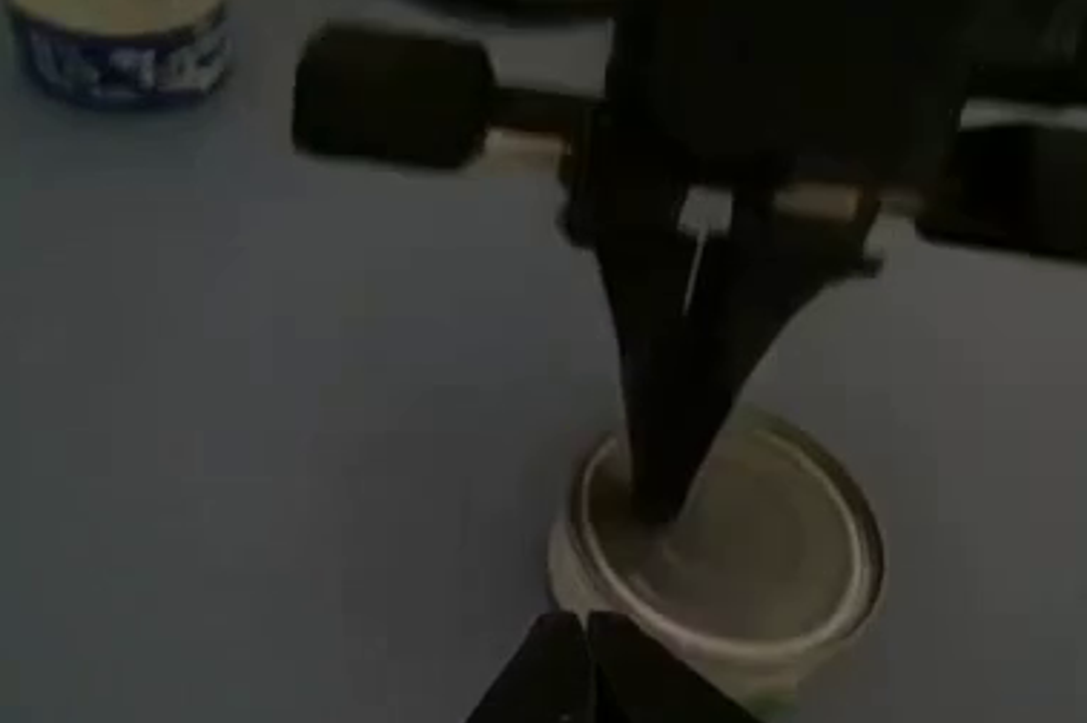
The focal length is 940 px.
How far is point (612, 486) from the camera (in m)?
0.250
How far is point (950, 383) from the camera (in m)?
0.336
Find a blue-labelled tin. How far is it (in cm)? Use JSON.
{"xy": [119, 30], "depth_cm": 33.8}
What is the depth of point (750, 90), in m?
0.177
